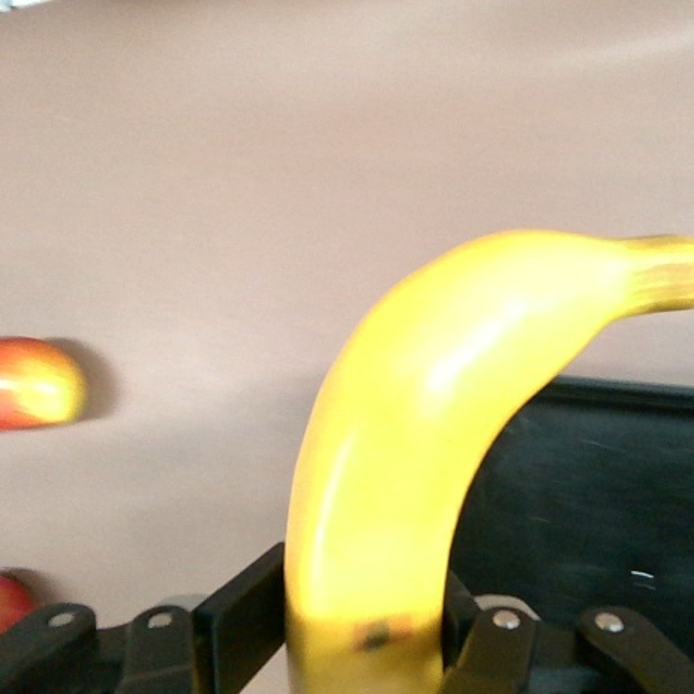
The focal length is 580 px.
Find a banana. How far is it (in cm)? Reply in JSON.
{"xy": [462, 344], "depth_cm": 11.7}
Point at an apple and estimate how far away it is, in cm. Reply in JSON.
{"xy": [2, 382], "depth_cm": 37.0}
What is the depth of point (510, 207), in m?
0.369
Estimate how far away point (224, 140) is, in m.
0.397
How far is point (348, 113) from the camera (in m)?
0.385
